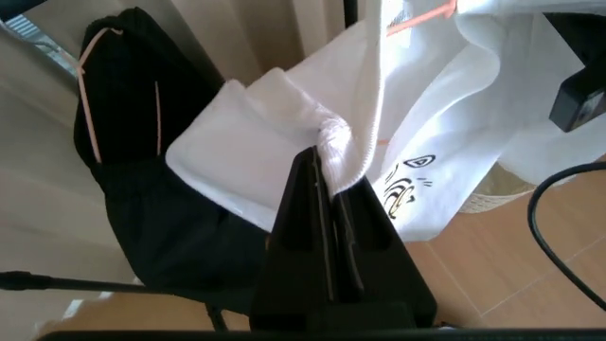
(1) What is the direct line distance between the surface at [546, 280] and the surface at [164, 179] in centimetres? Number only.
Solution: 132.7
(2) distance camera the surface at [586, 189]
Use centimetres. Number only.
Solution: 118.9
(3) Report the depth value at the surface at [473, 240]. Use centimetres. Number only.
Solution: 120.3
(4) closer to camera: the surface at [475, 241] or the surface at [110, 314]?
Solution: surface at [475, 241]
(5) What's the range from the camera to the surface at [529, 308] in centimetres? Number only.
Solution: 106.8
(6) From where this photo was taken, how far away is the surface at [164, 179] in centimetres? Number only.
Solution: 39.5
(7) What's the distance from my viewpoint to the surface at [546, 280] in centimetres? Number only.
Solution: 109.3
